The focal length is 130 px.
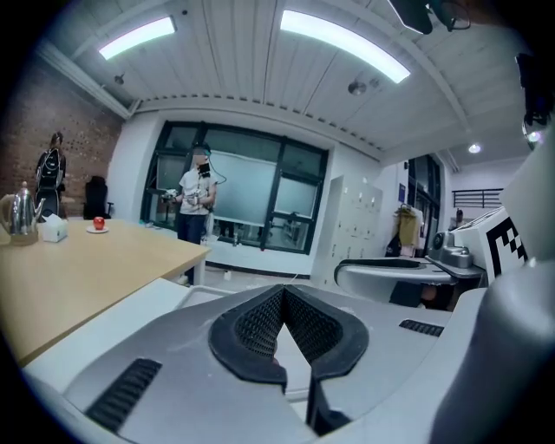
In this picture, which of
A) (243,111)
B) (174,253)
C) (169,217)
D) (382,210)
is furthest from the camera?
(382,210)

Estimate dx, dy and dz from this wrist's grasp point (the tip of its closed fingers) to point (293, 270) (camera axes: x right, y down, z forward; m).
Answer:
(0.201, 0.835, 2.107)

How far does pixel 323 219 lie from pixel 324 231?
1.055ft

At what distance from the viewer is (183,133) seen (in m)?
2.028

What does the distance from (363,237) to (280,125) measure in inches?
93.42

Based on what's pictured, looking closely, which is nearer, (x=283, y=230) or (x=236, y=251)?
(x=236, y=251)

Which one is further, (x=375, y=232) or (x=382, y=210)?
(x=382, y=210)

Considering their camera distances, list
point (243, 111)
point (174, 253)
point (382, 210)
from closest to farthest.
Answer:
1. point (174, 253)
2. point (243, 111)
3. point (382, 210)

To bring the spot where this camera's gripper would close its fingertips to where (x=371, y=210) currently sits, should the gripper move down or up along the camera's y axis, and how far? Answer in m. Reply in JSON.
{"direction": "up", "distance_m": 0.224}

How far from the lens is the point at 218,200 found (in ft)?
7.381

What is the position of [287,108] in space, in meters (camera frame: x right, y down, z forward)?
(0.100, -1.939, 1.872)

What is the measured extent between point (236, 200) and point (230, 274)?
1.272 meters

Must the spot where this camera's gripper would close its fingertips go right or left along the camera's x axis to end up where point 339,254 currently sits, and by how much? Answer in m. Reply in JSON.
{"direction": "right", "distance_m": 0.876}

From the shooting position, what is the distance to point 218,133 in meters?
2.182

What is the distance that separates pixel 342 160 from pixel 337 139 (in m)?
0.425

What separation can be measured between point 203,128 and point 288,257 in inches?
119.36

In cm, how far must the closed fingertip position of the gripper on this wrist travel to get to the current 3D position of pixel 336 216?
191.3

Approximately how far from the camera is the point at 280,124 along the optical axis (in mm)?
1988

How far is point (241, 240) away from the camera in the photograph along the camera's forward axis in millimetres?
2371

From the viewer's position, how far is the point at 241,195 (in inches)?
91.25

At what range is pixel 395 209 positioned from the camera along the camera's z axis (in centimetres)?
257.2

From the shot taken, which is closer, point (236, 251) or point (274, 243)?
point (236, 251)

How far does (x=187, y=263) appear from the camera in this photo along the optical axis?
1.684 ft

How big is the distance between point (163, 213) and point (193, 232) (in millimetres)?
1558

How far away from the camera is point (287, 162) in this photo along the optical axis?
7.995 feet

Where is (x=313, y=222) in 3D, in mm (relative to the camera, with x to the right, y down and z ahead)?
(625, 37, 2537)

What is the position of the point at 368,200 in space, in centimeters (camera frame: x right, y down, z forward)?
(142.5, -32.4, 190.8)
